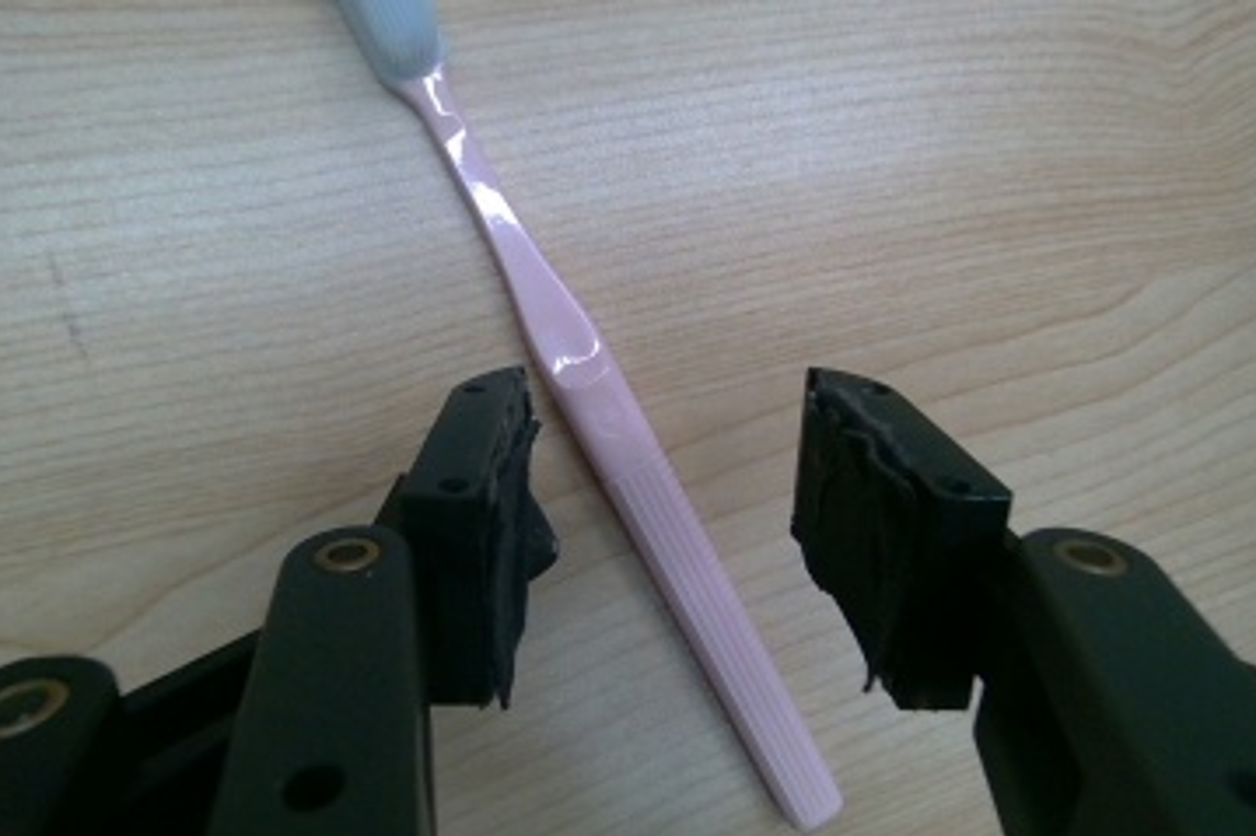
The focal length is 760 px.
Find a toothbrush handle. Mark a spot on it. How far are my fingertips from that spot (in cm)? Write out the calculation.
Where the fingertips would meet: at (656, 470), depth ≈ 11.4 cm
Toothbrush handle: at (621, 435), depth ≈ 13.7 cm
Forward = object depth − fingertip depth = 13.7 − 11.4 = 2.3 cm
Right of the fingertips ≈ -0.4 cm
Down from the fingertips ≈ -0.5 cm
Distance = √(forward² + right² + down²) = √(2.3² + (-0.4)² + (-0.5)²) = 2.4 cm
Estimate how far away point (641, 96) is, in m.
0.136
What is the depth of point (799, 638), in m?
0.152
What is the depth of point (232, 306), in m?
0.124
